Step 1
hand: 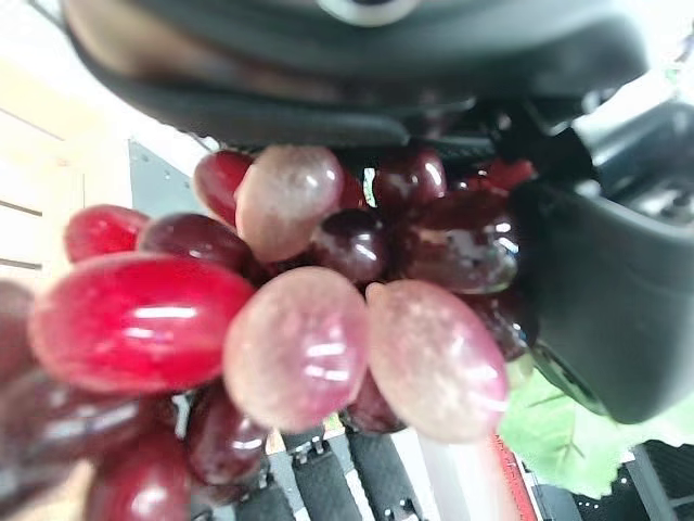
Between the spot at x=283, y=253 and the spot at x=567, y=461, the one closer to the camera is the spot at x=283, y=253.
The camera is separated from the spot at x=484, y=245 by 6.7 cm.
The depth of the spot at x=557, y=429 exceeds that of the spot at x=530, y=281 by 4.6 cm.
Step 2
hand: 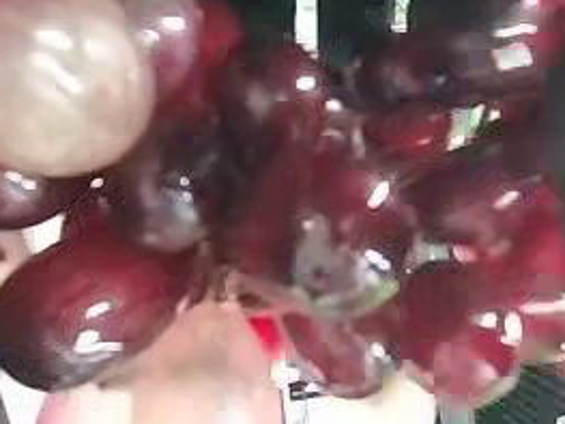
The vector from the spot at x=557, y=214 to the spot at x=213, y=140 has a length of 4.8 cm.
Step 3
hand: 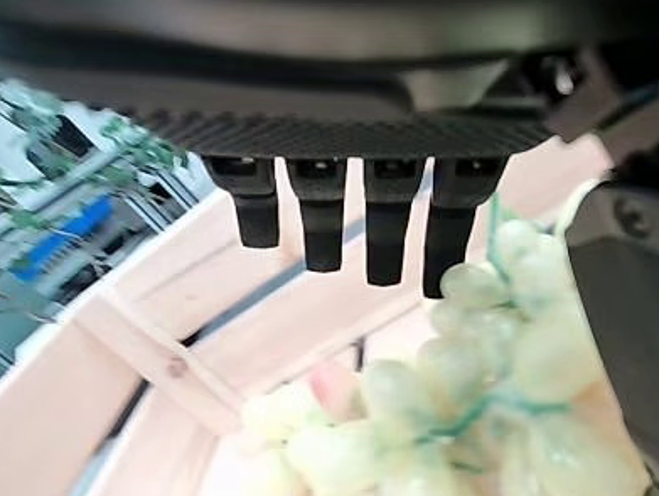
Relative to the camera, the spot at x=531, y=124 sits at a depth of 6.6 cm.
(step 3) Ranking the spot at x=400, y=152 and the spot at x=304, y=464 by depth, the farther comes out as the spot at x=304, y=464.
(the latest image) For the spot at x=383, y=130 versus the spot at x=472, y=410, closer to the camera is the spot at x=383, y=130.
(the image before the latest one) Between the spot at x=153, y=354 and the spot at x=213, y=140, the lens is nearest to the spot at x=213, y=140.
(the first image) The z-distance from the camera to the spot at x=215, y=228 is 7.0 cm.
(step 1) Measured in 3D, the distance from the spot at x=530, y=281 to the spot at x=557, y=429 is 8.0 cm.
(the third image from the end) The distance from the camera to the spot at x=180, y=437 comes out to 6.8 cm.
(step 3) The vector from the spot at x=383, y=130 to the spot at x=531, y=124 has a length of 1.9 cm.
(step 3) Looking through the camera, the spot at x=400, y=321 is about 32.5 cm away.
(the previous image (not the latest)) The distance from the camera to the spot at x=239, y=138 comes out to 8.9 cm.
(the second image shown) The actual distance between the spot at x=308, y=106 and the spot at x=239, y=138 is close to 1.0 cm.
